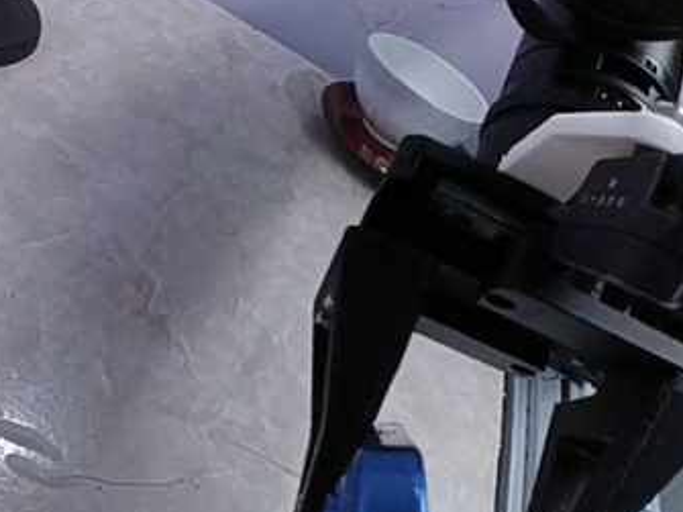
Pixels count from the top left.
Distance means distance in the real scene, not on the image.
Based on this photo, what's the distance between the spot at (402, 396) and the spot at (339, 88)?
=> Roughly 29.5 centimeters.
Which sits in front relative to the camera, the spot at (339, 88) or the spot at (221, 439)?
=> That's the spot at (221, 439).
At what distance from the camera does the spot at (649, 80) appear?
=> Close to 19.7 centimeters.
Of the spot at (243, 223) and the spot at (500, 327), which sits deeper in the scene?
=> It would be the spot at (243, 223).
Estimate the distance from the camera to the spot at (402, 396).
=> Estimated at 39.5 centimeters.
What distance separates the spot at (337, 182) from the camera?
=> I'd say 52.6 centimeters.
